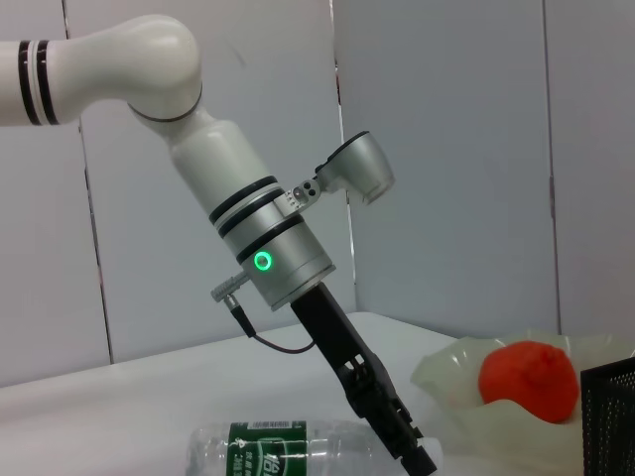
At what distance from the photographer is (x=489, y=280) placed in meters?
0.76

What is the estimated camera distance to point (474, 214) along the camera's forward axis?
764 mm

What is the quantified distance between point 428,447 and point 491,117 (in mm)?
427

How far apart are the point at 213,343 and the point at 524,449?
0.56 meters

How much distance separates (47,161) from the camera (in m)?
0.82

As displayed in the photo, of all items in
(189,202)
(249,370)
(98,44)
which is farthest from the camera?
(189,202)

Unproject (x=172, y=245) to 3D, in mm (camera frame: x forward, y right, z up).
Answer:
(897, -227, -9)

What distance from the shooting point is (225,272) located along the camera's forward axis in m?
0.94

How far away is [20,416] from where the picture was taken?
677 millimetres

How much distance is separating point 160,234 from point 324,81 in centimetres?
36.3

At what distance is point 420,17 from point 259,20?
26.1cm

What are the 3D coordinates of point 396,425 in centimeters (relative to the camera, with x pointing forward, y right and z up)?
(39.9, 4.8, -12.4)

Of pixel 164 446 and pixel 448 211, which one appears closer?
pixel 164 446

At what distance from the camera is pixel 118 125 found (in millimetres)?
847

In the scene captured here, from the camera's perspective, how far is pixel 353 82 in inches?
37.90

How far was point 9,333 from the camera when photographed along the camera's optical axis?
0.81 metres
